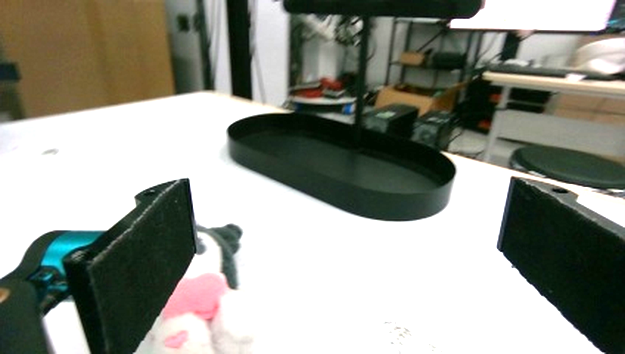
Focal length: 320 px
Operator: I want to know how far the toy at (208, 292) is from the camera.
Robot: 142mm
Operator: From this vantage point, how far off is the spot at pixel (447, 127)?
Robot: 2037mm
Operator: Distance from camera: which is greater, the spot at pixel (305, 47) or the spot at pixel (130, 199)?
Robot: the spot at pixel (305, 47)
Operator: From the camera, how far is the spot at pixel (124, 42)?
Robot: 1697mm
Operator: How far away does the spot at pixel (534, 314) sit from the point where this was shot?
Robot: 204mm
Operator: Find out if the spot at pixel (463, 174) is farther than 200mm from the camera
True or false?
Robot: true
